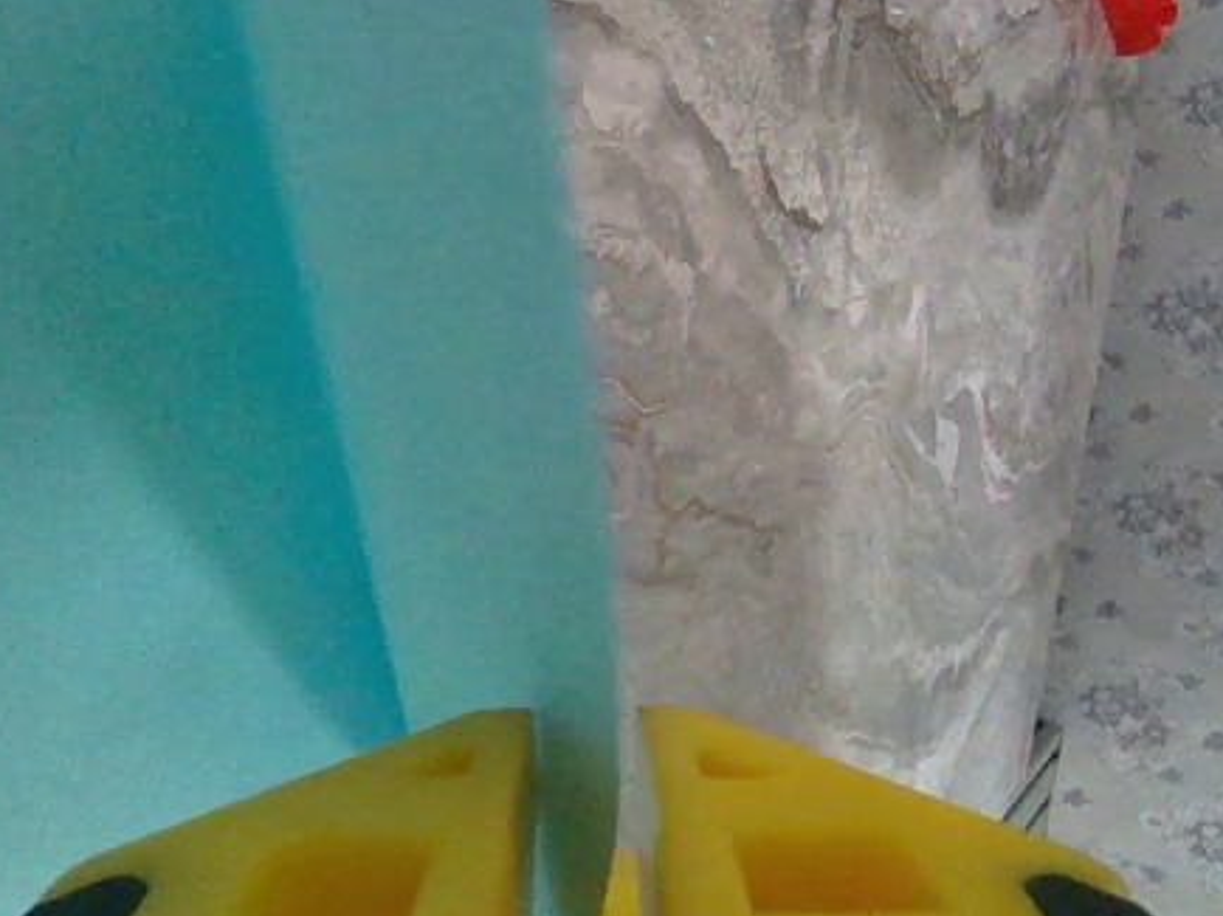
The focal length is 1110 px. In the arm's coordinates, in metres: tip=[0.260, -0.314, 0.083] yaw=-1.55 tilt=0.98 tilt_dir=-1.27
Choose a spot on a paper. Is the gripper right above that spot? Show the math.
Paper: pixel (122, 452)
Where the gripper would land: (169, 599)
Gap right in the picture ≈ -0.004 m
Gap up in the picture ≈ 0.019 m
Picture right, in the arm's axes = (cos(yaw), sin(yaw)) = (cos(-1.55), sin(-1.55)) = (0.021, -1.000)
Picture up, in the arm's axes = (-sin(yaw), cos(yaw)) = (1.000, 0.021)
Move = gap right * picture right + gap up * picture up = -0.004 * (0.021, -1.000) + 0.019 * (1.000, 0.021) = (0.019, 0.004) m
Goal = tip + move = (0.260, -0.314) + (0.019, 0.004) = (0.279, -0.310) m
Length of the move = sqrt(0.019^2 + 0.004^2) = 0.019 m
Lined up (within 0.02 m)? 0.019 < 0.02, so yes
